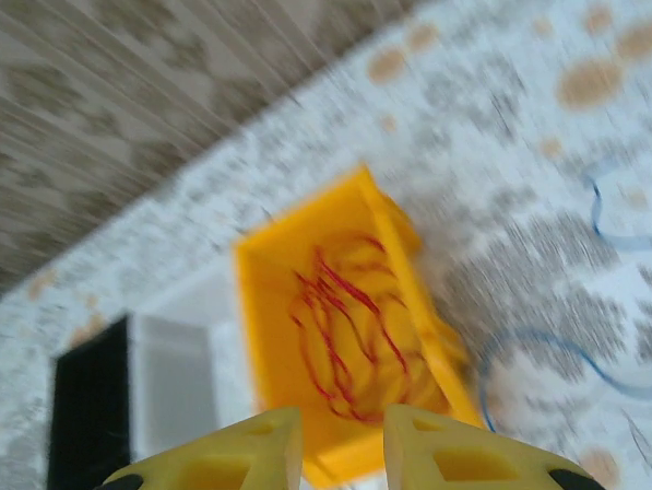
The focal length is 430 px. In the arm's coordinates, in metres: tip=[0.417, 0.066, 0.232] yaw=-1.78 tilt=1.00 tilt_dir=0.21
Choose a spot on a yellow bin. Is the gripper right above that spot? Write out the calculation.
Yellow bin: at (256, 329)
Spot straight below the gripper: (526, 443)
Offset right in the image ≈ -0.142 m
Offset up in the image ≈ 0.074 m
Image right, in the arm's axes = (cos(yaw), sin(yaw)) = (cos(-1.78), sin(-1.78)) = (-0.208, -0.978)
Image up, in the arm's axes = (-sin(yaw), cos(yaw)) = (0.978, -0.208)
Move = offset right × image right + offset up × image up = -0.142 × (-0.208, -0.978) + 0.074 × (0.978, -0.208) = (0.102, 0.123) m
New position = tip + move = (0.417, 0.066) + (0.102, 0.123) = (0.519, 0.189) m
Length of the move = √(0.102² + 0.123²) = 0.160 m
Lined up (within 0.02 m)? 0.160 ≥ 0.02, so no
